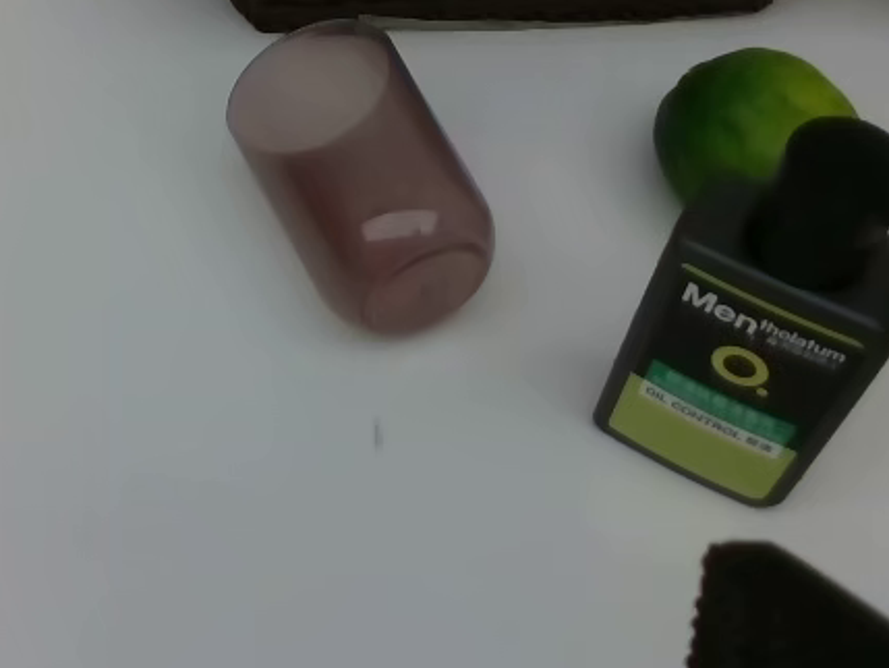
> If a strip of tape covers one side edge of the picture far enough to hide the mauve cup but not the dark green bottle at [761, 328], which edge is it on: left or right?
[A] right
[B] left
[B]
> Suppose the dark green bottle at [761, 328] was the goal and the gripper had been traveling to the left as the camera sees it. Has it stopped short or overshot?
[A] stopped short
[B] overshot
[B]
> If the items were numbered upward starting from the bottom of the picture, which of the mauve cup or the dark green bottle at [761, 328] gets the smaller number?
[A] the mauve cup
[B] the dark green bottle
[B]
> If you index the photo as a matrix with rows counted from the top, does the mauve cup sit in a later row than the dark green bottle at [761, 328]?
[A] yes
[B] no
[B]
